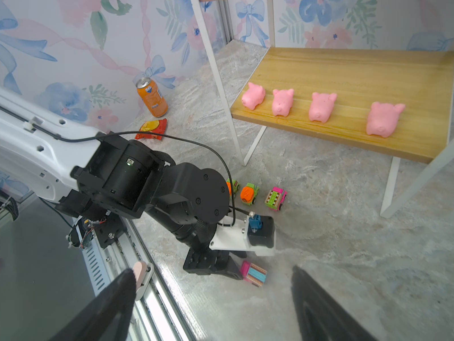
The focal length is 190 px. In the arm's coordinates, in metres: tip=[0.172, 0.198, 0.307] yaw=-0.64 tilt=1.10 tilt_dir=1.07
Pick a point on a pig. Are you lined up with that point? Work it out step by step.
Pig: pixel (384, 115)
Spot straight below the gripper: (256, 302)
Error right in the image ≈ 0.194 m
Error up in the image ≈ 0.172 m
Image right, in the arm's axes = (cos(yaw), sin(yaw)) = (cos(-0.64), sin(-0.64)) = (0.802, -0.597)
Image up, in the arm's axes = (-sin(yaw), cos(yaw)) = (0.597, 0.802)
Move = error right × image right + error up × image up = 0.194 × (0.802, -0.597) + 0.172 × (0.597, 0.802) = (0.258, 0.022) m
Goal = tip + move = (0.172, 0.198) + (0.258, 0.022) = (0.430, 0.220) m
Length of the move = √(0.258² + 0.022²) = 0.259 m
Lined up (within 0.02 m)? 0.259 ≥ 0.02, so no
